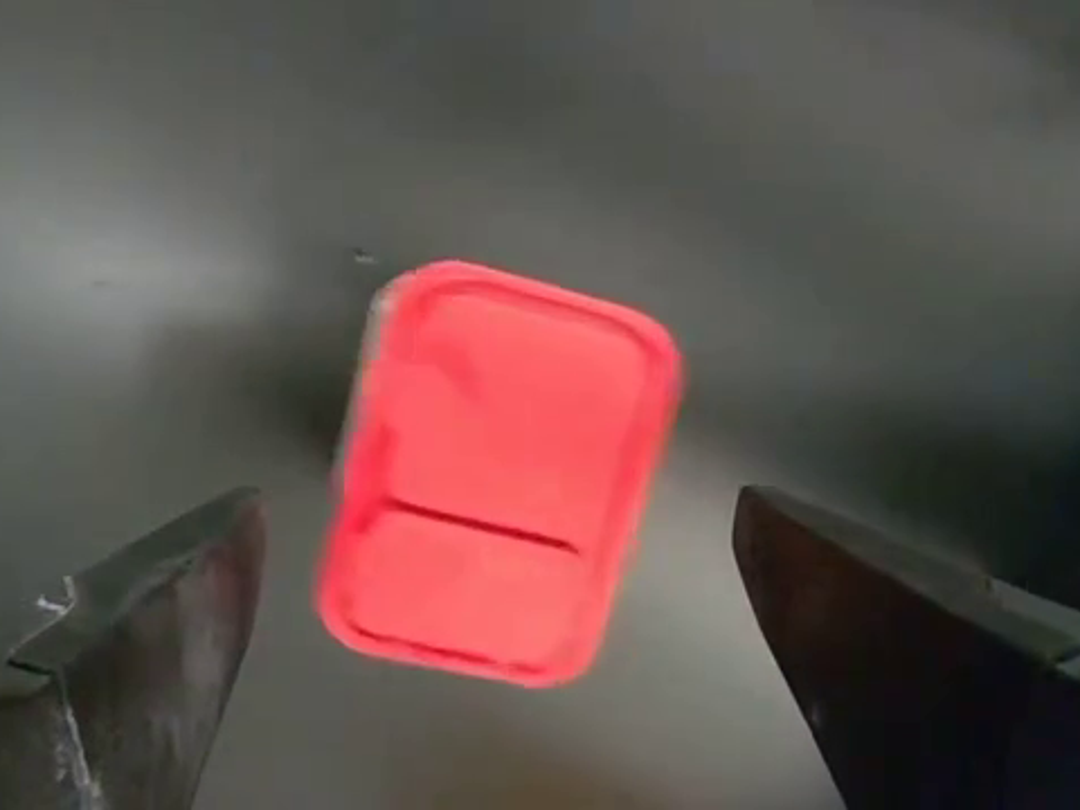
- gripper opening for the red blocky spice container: 5 cm
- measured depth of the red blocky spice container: 11 cm
